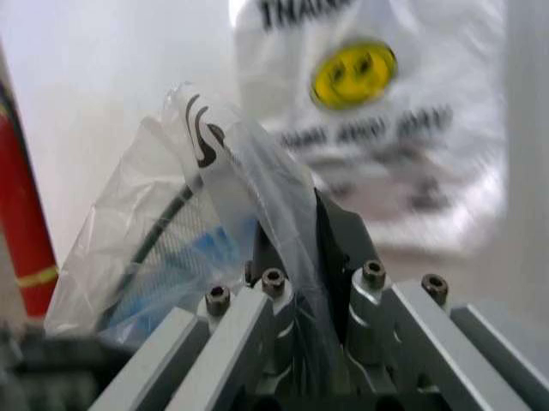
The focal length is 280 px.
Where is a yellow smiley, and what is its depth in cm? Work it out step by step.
Location: (357, 73)
Edge pixels: (312, 91), (394, 58)
Span in the image = √((394 - 312)² + (91 - 58)²) = 88 px
True span ≈ 11.0 cm
Depth = focal length · true span / span in the image = 280 · 11.0 / 88 = 35.0 cm
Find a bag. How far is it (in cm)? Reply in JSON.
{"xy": [380, 92], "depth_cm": 35.3}
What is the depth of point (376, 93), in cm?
35.6
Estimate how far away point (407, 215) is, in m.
0.354
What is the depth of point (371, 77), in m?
0.356
